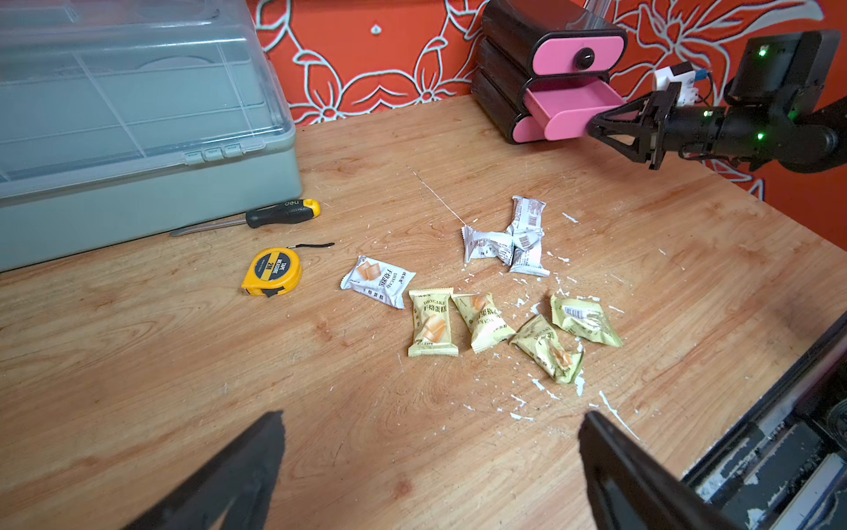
Question: Of the two upright gridlines in a rule-of-thirds overlay, which one, right or left, is more distant from the yellow tape measure? Answer in JSON.
Answer: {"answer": "right"}

Question: Would it be wrong to say the gripper is to the right of the yellow tape measure in the wrist camera image? Answer in JSON.
Answer: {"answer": "no"}

